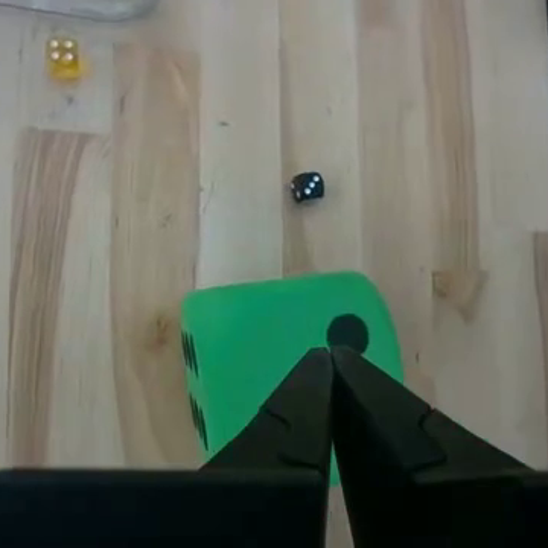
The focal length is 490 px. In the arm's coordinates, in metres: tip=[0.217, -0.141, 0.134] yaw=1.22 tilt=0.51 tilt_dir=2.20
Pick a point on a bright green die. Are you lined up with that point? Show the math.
Bright green die: pixel (256, 324)
Where the gripper would land: (258, 345)
Error right in the picture ≈ 0.000 m
Error up in the picture ≈ 0.008 m
Picture right, in the arm's axes = (cos(yaw), sin(yaw)) = (cos(1.22), sin(1.22)) = (0.344, 0.939)
Picture up, in the arm's axes = (-sin(yaw), cos(yaw)) = (-0.939, 0.344)
Move = error right × picture right + error up × picture up = 0.000 × (0.344, 0.939) + 0.008 × (-0.939, 0.344) = (-0.008, 0.003) m
New position = tip + move = (0.217, -0.141) + (-0.008, 0.003) = (0.209, -0.138) m
Distance to move = √((-0.008)² + 0.003²) = 0.009 m
Lined up (within 0.02 m)? 0.009 < 0.02, so yes
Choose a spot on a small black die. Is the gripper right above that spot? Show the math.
Small black die: pixel (306, 184)
Where the gripper would land: (258, 345)
Error right in the picture ≈ 0.042 m
Error up in the picture ≈ 0.077 m
Picture right, in the arm's axes = (cos(yaw), sin(yaw)) = (cos(1.22), sin(1.22)) = (0.344, 0.939)
Picture up, in the arm's axes = (-sin(yaw), cos(yaw)) = (-0.939, 0.344)
Move = error right × picture right + error up × picture up = 0.042 × (0.344, 0.939) + 0.077 × (-0.939, 0.344) = (-0.058, 0.066) m
New position = tip + move = (0.217, -0.141) + (-0.058, 0.066) = (0.159, -0.075) m
Distance to move = √((-0.058)² + 0.066²) = 0.088 m
Lined up (within 0.02 m)? 0.088 ≥ 0.02, so no
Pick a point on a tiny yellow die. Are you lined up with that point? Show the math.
Tiny yellow die: pixel (63, 58)
Where the gripper would land: (258, 345)
Error right in the picture ≈ -0.078 m
Error up in the picture ≈ 0.134 m
Picture right, in the arm's axes = (cos(yaw), sin(yaw)) = (cos(1.22), sin(1.22)) = (0.344, 0.939)
Picture up, in the arm's axes = (-sin(yaw), cos(yaw)) = (-0.939, 0.344)
Move = error right × picture right + error up × picture up = -0.078 × (0.344, 0.939) + 0.134 × (-0.939, 0.344) = (-0.153, -0.027) m
New position = tip + move = (0.217, -0.141) + (-0.153, -0.027) = (0.064, -0.168) m
Distance to move = √((-0.153)² + (-0.027)²) = 0.155 m
Lined up (within 0.02 m)? 0.155 ≥ 0.02, so no
